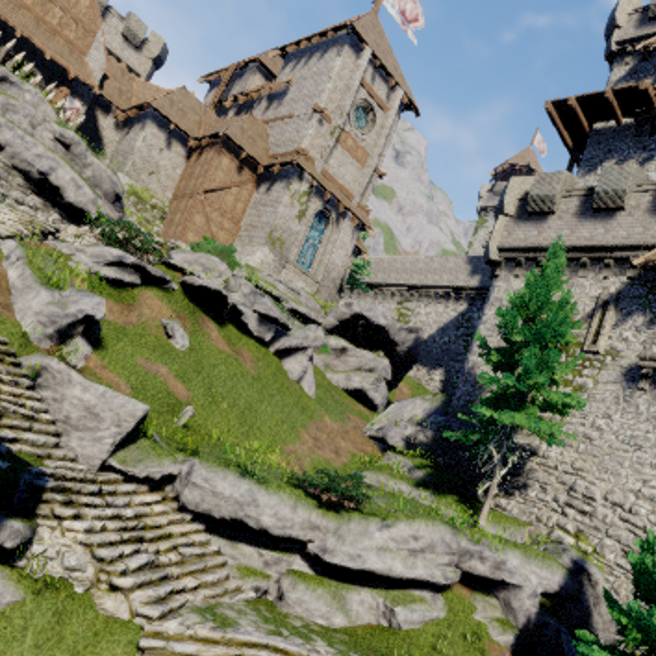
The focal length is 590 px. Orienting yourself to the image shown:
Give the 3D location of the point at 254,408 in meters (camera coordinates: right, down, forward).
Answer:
(-2.51, 2.93, 21.02)

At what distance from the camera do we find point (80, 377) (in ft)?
47.0

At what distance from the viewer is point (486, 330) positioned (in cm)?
2597

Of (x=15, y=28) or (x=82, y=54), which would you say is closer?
(x=15, y=28)

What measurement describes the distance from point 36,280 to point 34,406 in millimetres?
4309

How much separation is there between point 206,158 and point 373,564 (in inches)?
1123

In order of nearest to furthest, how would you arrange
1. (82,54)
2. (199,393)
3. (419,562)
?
(419,562)
(199,393)
(82,54)

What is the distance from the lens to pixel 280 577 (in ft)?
45.2

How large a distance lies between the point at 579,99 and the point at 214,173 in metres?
20.3

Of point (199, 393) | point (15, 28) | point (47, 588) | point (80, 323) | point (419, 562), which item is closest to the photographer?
point (47, 588)

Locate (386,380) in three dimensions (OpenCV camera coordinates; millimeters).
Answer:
(3422, 3149, 33759)

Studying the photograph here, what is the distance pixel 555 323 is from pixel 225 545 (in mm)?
13221

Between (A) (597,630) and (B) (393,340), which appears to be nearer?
(A) (597,630)

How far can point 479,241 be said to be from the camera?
77454 mm

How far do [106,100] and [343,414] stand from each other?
23.7 metres

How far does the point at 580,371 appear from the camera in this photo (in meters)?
22.1

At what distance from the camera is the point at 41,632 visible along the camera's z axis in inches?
368

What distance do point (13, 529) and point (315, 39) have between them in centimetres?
3620

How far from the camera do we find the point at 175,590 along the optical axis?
11268mm

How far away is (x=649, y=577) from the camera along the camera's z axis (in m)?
10.3

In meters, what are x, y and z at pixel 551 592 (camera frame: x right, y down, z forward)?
(5.88, 6.95, 14.25)

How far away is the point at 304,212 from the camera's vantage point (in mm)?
36095

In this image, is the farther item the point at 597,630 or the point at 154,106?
the point at 154,106
